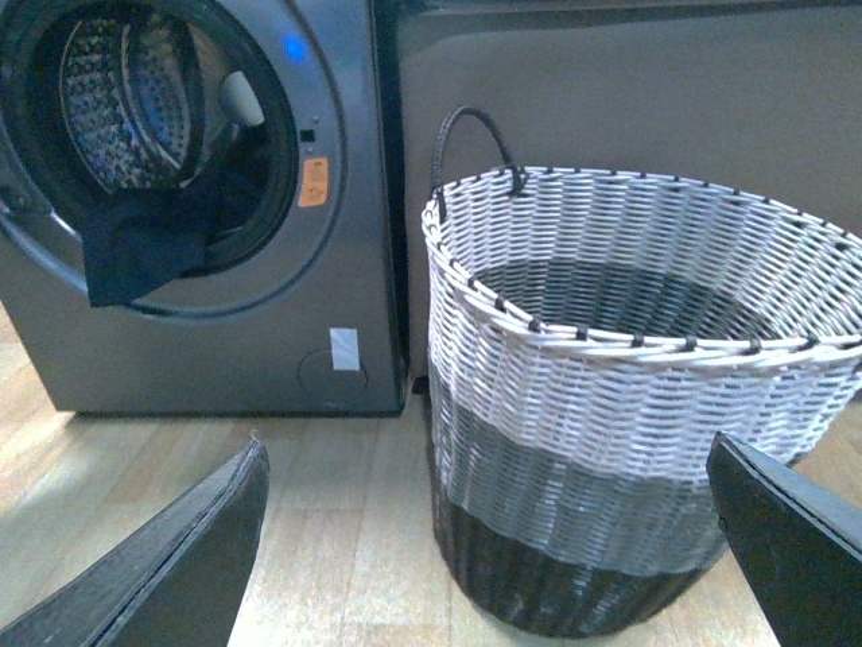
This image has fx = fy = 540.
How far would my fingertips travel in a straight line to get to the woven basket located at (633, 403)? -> about 0.268m
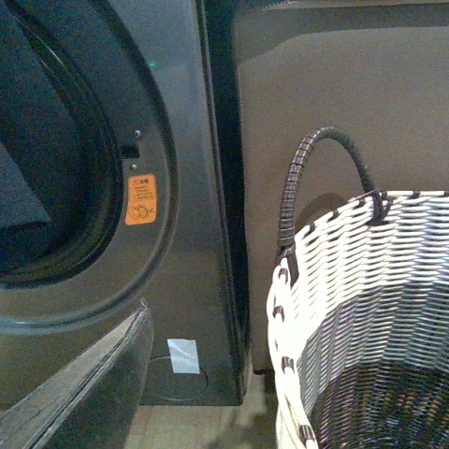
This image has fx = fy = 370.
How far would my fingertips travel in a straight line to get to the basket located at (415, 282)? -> about 0.373m
